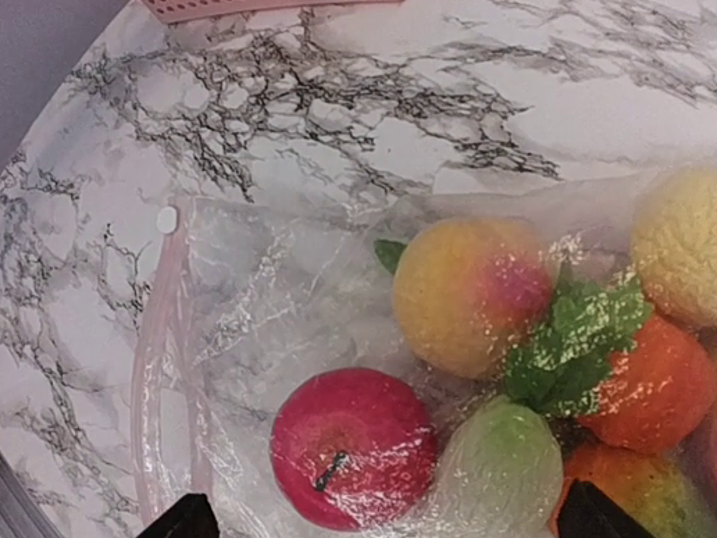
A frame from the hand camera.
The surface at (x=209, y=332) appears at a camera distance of 29.5 cm.
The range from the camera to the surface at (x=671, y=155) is 25.1 cm.
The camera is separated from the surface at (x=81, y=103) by 44.1 cm.
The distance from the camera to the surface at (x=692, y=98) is 25.9 cm.
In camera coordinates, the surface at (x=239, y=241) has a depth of 31.3 cm.
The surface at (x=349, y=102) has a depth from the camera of 32.9 cm.
